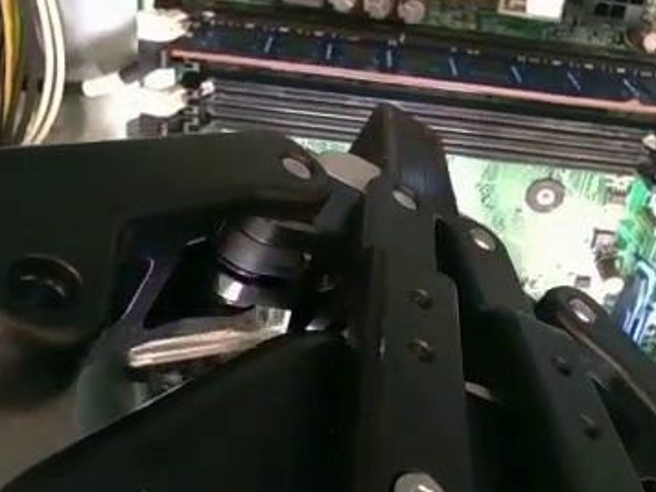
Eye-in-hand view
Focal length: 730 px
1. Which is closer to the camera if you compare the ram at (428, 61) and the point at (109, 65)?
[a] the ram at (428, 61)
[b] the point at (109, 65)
[a]
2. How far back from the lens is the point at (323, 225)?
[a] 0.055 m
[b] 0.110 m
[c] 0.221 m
[b]
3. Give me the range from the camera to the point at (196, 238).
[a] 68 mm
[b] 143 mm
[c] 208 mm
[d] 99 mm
[d]
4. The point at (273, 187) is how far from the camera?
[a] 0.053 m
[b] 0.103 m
[b]
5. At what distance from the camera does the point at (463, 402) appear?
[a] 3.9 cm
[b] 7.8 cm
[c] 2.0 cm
[b]
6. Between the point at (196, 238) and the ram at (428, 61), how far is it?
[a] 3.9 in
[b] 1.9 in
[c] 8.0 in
[a]
